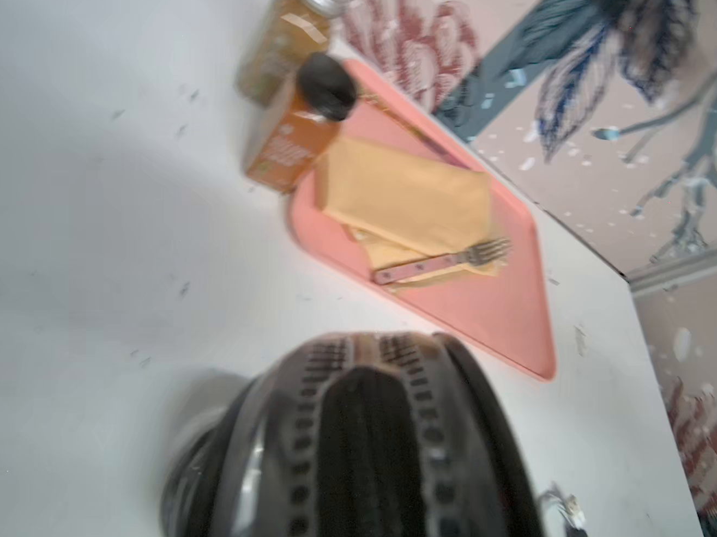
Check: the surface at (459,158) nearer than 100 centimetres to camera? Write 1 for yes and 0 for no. 1
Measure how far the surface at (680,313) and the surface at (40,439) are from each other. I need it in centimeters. 101.0 centimetres
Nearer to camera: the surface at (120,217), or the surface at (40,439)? the surface at (40,439)
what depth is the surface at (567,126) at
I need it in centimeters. 56.1 centimetres
